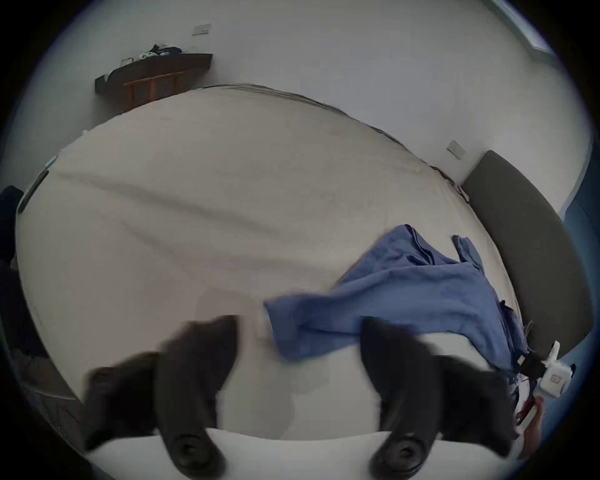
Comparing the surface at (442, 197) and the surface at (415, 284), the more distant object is the surface at (442, 197).
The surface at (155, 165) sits 21.5 cm from the camera.
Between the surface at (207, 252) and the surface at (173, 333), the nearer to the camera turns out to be the surface at (173, 333).
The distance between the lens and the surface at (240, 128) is 36.9 cm.
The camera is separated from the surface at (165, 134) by 28.0 cm.
